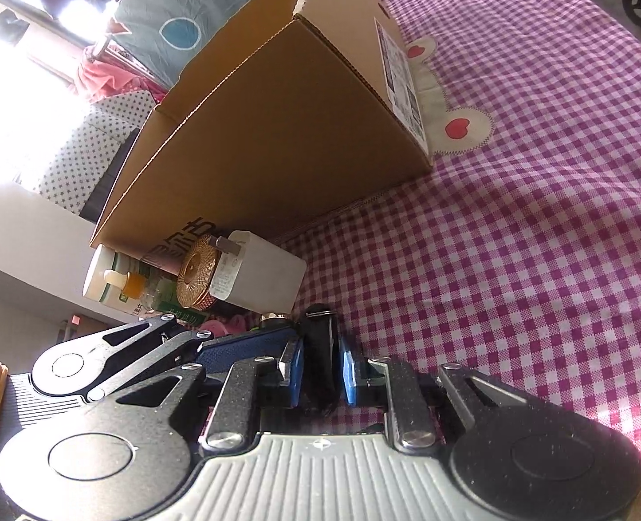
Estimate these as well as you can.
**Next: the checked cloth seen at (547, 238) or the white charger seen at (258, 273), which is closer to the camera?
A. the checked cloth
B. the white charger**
A

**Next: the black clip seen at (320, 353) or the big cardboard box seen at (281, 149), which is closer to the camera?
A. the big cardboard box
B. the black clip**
B

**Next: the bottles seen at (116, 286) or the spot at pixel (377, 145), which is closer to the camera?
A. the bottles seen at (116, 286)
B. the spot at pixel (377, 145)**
B

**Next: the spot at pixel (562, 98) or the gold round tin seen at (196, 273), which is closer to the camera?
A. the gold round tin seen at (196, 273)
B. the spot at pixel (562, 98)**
B

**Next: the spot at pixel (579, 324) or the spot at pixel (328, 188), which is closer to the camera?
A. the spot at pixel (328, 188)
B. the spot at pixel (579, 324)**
B

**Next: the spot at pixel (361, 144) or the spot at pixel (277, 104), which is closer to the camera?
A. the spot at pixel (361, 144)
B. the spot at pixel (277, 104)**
B

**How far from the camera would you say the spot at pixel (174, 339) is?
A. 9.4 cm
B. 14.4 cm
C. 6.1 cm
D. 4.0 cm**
B

